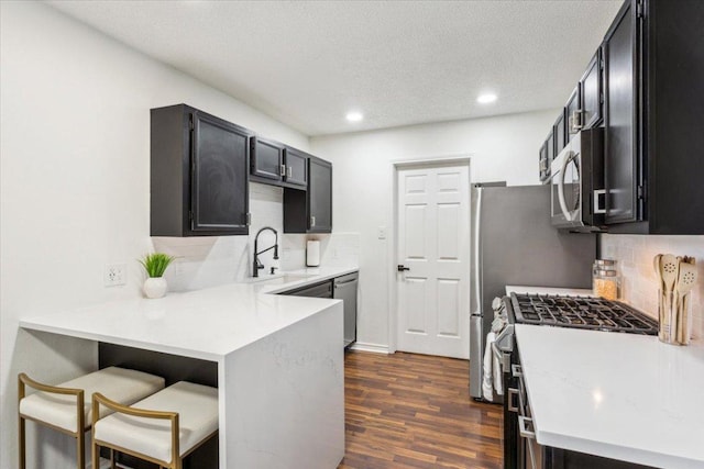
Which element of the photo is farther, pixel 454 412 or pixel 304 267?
pixel 304 267

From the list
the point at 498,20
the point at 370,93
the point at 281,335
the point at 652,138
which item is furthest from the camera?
the point at 370,93

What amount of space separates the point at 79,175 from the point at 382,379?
2.72 m

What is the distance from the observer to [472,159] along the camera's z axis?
3.57 meters

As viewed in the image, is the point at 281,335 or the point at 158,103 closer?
the point at 281,335

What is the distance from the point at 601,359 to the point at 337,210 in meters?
3.21

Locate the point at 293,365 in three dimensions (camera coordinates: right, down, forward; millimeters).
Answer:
(-263, 586, 1567)

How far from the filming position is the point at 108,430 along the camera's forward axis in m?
1.26

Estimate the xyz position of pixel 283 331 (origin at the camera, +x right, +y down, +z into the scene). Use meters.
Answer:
(-0.30, 0.42, 1.50)

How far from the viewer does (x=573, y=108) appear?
6.37ft

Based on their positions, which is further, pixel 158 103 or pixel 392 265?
pixel 392 265

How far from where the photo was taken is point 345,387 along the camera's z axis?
2996 millimetres

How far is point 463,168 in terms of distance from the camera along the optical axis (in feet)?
12.2

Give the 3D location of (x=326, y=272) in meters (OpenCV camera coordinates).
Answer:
(-0.26, 0.39, 3.56)

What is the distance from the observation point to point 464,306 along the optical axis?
3.71 m

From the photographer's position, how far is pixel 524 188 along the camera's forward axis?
104 inches

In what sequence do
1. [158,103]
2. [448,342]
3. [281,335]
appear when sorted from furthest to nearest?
[448,342]
[158,103]
[281,335]

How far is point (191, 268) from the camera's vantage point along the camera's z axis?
2.61 meters

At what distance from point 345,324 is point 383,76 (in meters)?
2.43

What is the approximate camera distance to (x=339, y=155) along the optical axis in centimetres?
414

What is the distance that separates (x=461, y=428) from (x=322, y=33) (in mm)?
2670

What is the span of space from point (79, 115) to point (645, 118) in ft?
8.25

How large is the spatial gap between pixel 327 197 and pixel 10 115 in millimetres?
2714
